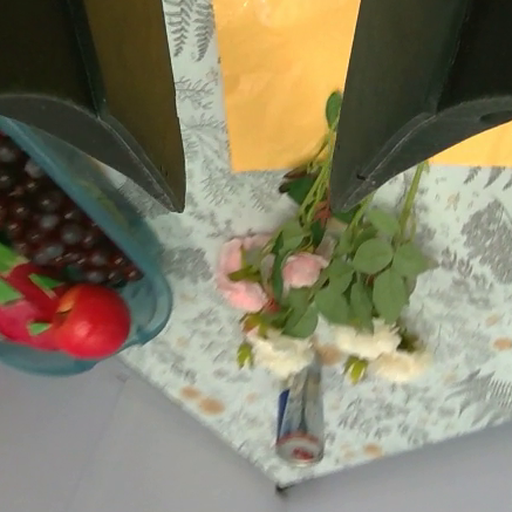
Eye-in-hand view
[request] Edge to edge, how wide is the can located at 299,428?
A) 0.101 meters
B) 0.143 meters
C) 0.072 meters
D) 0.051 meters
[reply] D)
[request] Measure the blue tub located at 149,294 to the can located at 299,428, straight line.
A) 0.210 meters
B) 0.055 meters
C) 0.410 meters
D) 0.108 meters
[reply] A)
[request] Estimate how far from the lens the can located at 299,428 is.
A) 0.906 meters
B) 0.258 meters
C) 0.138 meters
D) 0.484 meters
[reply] D)
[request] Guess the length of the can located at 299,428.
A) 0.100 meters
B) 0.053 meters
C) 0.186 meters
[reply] A)
